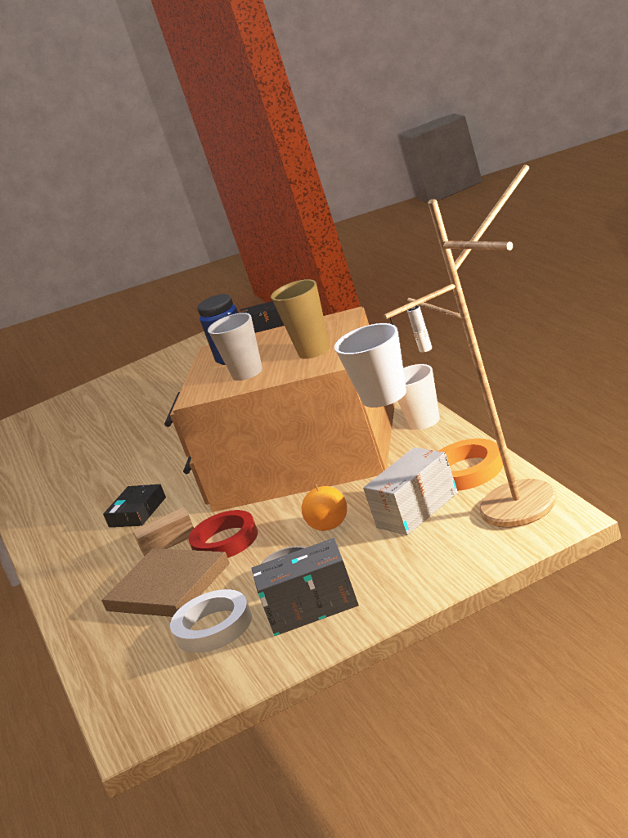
<question>please estimate depth for the cup seen at <237, 345>
Write numbers in words.</question>
<answer>two hundred eighteen centimetres</answer>
<question>Does the gap between the lens and the box seen at <165, 581> exceed 110 centimetres? Reply YES or NO.</question>
<answer>YES</answer>
<question>Pixel <394, 109> or the battery seen at <419, 329>: which one is farther away from the camera?</question>
<answer>pixel <394, 109></answer>
<question>If I'm looking through this camera, how far away is pixel <295, 518>? Write numbers in words.</question>
<answer>two hundred sixteen centimetres</answer>
<question>How far does the camera sit from pixel <192, 462>? Write numbers in words.</question>
<answer>two hundred twenty-four centimetres</answer>
<question>The battery seen at <419, 329> is how far from the box seen at <165, 581>? Write numbers in words.</question>
<answer>fifty-three centimetres</answer>
<question>How far away from the viewer does pixel <567, 705> sit? Write numbers in words.</question>
<answer>two hundred fifty-two centimetres</answer>
